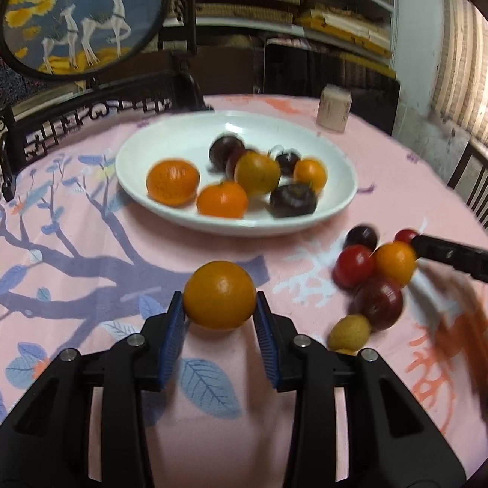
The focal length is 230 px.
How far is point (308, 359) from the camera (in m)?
0.066
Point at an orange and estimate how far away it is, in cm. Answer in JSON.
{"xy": [220, 295], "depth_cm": 10.2}
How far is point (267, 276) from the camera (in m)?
0.160
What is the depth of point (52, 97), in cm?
72.8
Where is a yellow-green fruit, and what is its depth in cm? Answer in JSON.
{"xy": [349, 332], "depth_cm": 11.1}
